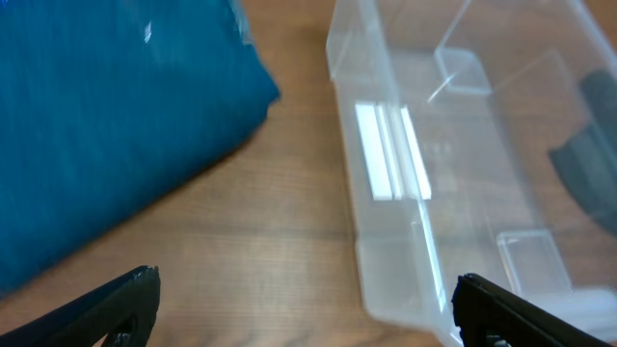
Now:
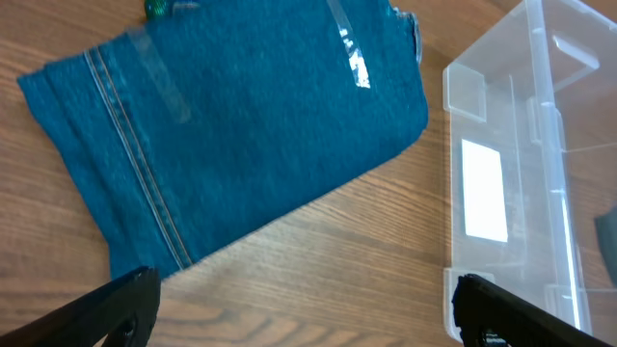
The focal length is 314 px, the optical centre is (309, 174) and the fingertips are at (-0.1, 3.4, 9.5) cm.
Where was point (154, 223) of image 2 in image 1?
out of view
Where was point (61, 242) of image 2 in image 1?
out of view
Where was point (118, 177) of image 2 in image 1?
out of view
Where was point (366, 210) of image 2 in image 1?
[244, 199]
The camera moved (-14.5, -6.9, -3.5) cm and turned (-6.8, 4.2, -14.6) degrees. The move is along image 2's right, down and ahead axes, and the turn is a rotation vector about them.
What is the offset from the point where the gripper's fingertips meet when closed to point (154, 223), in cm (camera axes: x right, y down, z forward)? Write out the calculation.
Same point in image 1: out of view, so can't triangulate
Depth by eye ≈ 21.8 cm
Right of the camera = (x - centre x) × depth / focal length = (154 - 309) × 21.8 / 314 = -10.8 cm
Down from the camera = (y - centre y) × depth / focal length = (223 - 174) × 21.8 / 314 = 3.4 cm
Offset = (right, down, depth) - fingertips = (-10.8, 3.4, 21.8) - (-0.1, 3.4, 9.5) = (-10.7, 0.0, 12.3) cm
Is that point where the fingertips would close? no
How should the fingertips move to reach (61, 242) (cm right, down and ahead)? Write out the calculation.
Same point in image 1: out of view, so can't triangulate
Depth by eye ≈ 23.0 cm
Right of the camera ≈ -18.4 cm
Down from the camera ≈ 5.1 cm
Offset = (right, down, depth) - fingertips = (-18.4, 5.1, 23.0) - (-0.1, 3.4, 9.5) = (-18.3, 1.7, 13.5) cm
Is that point where the fingertips would close? no
